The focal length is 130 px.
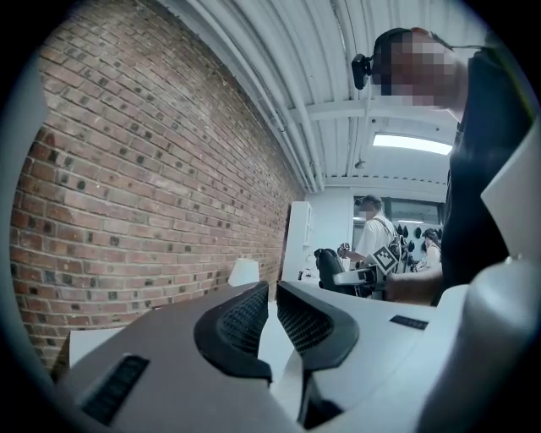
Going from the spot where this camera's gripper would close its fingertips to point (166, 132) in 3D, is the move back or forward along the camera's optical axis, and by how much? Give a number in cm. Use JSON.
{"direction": "forward", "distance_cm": 35.3}

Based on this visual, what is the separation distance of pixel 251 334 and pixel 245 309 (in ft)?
0.083

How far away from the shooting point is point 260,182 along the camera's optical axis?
130.1 cm

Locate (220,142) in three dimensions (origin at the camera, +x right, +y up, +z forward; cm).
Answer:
(-35.0, 51.8, 78.8)

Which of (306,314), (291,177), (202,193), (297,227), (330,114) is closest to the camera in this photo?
(306,314)

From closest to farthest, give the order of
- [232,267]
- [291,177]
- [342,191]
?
[232,267]
[291,177]
[342,191]

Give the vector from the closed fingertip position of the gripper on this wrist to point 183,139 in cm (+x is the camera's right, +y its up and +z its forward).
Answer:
(-48.2, 47.0, 44.4)

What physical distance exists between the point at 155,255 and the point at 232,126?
1025 mm

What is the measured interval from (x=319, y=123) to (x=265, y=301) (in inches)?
87.34

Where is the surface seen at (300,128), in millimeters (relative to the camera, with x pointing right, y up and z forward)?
(444, 1283, 1633)

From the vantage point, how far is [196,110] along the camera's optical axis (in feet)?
1.911

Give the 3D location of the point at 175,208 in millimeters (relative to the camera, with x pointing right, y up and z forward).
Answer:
(-487, 40, 568)

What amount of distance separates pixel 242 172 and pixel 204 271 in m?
0.807

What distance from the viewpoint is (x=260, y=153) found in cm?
126.5

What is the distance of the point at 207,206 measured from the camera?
753 mm

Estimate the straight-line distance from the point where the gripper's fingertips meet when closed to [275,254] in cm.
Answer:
168.4

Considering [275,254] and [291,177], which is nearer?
[275,254]

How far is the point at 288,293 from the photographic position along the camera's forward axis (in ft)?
0.321

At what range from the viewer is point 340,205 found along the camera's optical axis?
9.084 ft

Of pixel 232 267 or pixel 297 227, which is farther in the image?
pixel 297 227

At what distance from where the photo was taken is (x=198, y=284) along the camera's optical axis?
68.3cm

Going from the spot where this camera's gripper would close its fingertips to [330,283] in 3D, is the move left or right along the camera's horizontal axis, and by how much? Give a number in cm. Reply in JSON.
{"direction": "right", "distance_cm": 14.0}

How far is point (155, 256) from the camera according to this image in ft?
1.557

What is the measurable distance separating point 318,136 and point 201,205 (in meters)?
2.082

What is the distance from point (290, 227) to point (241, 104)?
1.687 metres

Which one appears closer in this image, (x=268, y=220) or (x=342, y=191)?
(x=268, y=220)

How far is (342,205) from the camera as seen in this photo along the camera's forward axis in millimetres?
2748
